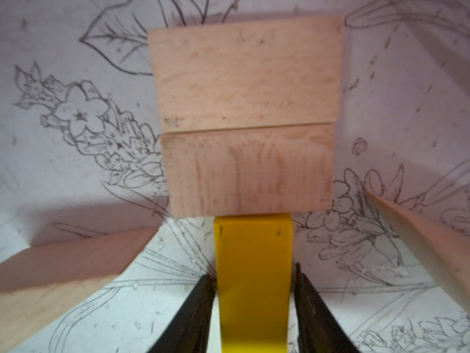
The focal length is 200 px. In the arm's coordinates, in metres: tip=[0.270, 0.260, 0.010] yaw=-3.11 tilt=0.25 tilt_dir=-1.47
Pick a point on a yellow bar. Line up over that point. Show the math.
Yellow bar: pixel (252, 241)
Going straight down, the gripper lands at: (254, 286)
Error right in the picture: about 0.000 m
Error up in the picture: about 0.029 m
Picture right, in the arm's axes = (cos(yaw), sin(yaw)) = (cos(-3.11), sin(-3.11)) = (-1.000, -0.032)
Picture up, in the arm's axes = (-sin(yaw), cos(yaw)) = (0.032, -1.000)
Move = error right * picture right + error up * picture up = 0.000 * (-1.000, -0.032) + 0.029 * (0.032, -1.000) = (0.001, -0.029) m
Goal = tip + move = (0.270, 0.260) + (0.001, -0.029) = (0.271, 0.231) m
Distance to move = sqrt(0.001^2 + (-0.029)^2) = 0.029 m
Already lined up (within 0.02 m)? 0.029 >= 0.02, so no
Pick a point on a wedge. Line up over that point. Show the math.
Wedge: pixel (54, 275)
Going straight down, the gripper lands at: (254, 286)
Error right in the picture: about -0.069 m
Error up in the picture: about 0.021 m
Picture right, in the arm's axes = (cos(yaw), sin(yaw)) = (cos(-3.11), sin(-3.11)) = (-1.000, -0.032)
Picture up, in the arm's axes = (-sin(yaw), cos(yaw)) = (0.032, -1.000)
Move = error right * picture right + error up * picture up = -0.069 * (-1.000, -0.032) + 0.021 * (0.032, -1.000) = (0.070, -0.019) m
Goal = tip + move = (0.270, 0.260) + (0.070, -0.019) = (0.340, 0.241) m
Distance to move = sqrt(0.070^2 + (-0.019)^2) = 0.073 m
Already lined up (within 0.02 m)? 0.073 >= 0.02, so no
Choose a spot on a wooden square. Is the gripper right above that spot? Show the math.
Wooden square: pixel (247, 116)
Going straight down, the gripper lands at: (254, 286)
Error right in the picture: about -0.002 m
Error up in the picture: about 0.072 m
Picture right, in the arm's axes = (cos(yaw), sin(yaw)) = (cos(-3.11), sin(-3.11)) = (-1.000, -0.032)
Picture up, in the arm's axes = (-sin(yaw), cos(yaw)) = (0.032, -1.000)
Move = error right * picture right + error up * picture up = -0.002 * (-1.000, -0.032) + 0.072 * (0.032, -1.000) = (0.004, -0.072) m
Goal = tip + move = (0.270, 0.260) + (0.004, -0.072) = (0.274, 0.188) m
Distance to move = sqrt(0.004^2 + (-0.072)^2) = 0.072 m
Lined up (within 0.02 m)? 0.072 >= 0.02, so no
